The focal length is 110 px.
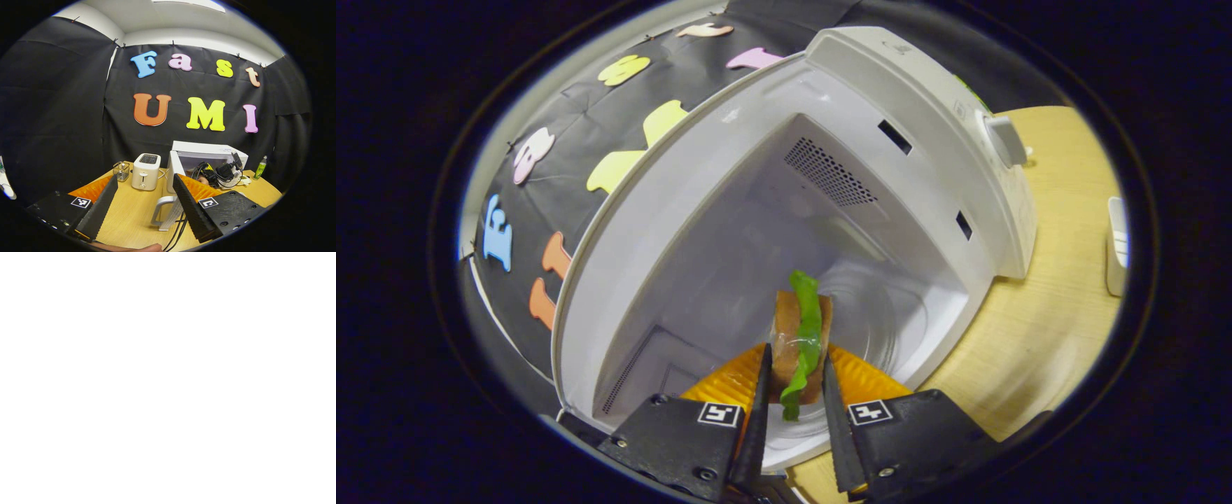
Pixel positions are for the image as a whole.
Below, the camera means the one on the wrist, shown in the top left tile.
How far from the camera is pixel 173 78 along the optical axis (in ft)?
2.780

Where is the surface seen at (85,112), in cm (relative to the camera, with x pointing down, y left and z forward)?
(-11.1, 54.7, 59.9)

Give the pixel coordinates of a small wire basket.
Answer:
[121,170]

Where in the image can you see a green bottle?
(260,167)

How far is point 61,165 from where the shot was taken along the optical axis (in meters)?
0.411

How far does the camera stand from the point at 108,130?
799 millimetres

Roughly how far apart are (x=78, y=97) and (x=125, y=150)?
584 mm

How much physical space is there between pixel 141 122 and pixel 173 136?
0.877 ft

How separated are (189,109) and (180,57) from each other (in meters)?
0.562

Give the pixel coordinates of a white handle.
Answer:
[160,210]

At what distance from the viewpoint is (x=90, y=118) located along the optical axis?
649 mm

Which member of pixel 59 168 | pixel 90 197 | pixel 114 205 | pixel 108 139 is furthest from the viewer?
pixel 108 139

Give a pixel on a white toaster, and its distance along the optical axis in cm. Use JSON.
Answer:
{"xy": [145, 171], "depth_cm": 41.8}

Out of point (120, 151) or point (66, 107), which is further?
point (120, 151)

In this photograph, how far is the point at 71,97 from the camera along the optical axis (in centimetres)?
47.0

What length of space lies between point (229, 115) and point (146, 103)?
2.233ft

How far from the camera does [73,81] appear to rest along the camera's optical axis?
45.4 cm

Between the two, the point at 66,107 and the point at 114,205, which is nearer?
the point at 114,205

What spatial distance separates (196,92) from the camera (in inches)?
33.73

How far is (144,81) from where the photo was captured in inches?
32.99

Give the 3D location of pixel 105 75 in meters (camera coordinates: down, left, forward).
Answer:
(-0.474, 0.482, 0.707)
